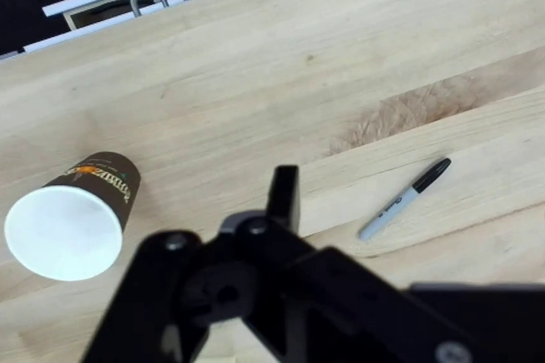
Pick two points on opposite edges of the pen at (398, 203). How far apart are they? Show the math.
True size: about 13.7 cm
Opposite edges: (360, 239), (449, 158)
Size in the image = sqrt((449 - 360)^2 + (239 - 158)^2) = 120 px
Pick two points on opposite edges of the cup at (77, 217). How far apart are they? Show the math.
True size: about 8.7 cm
Opposite edges: (54, 179), (109, 267)
Size in the image = sqrt((109 - 54)^2 + (267 - 179)^2) = 104 px
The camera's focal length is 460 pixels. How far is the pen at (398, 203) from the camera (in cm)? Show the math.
Depth = focal length * true size / size in the image = 460 * 13.7 / 120 = 52.5 cm
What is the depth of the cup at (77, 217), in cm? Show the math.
Depth = focal length * true size / size in the image = 460 * 8.7 / 104 = 38.5 cm
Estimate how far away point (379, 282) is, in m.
0.089
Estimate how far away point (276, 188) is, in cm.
13.7
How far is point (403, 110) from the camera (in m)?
0.496
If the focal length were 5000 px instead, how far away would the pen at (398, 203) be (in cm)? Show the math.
Depth = focal length * true size / size in the image = 5000 * 13.7 / 120 = 570.8 cm
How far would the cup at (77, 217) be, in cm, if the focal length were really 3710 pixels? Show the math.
Depth = focal length * true size / size in the image = 3710 * 8.7 / 104 = 310.4 cm
